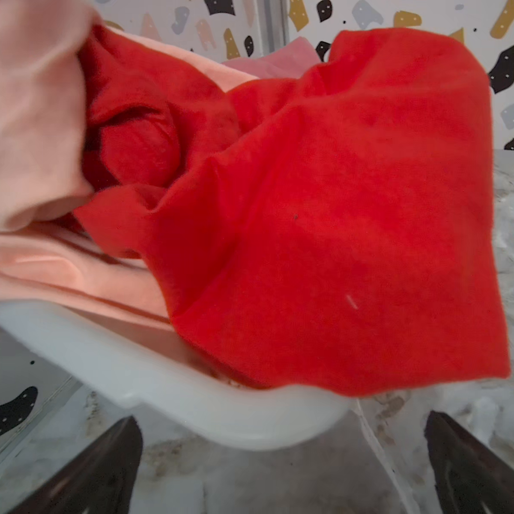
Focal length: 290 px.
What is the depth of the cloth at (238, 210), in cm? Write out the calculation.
Real size ~ 15.0 cm
Edges: (75, 210), (492, 212)
Size in the image = sqrt((492 - 75)**2 + (212 - 210)**2) = 417 px
Distance = focal length * real size / size in the image = 290 * 15.0 / 417 = 10.4 cm
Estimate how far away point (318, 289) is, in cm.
8.9
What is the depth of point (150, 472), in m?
0.16
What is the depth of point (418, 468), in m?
0.15
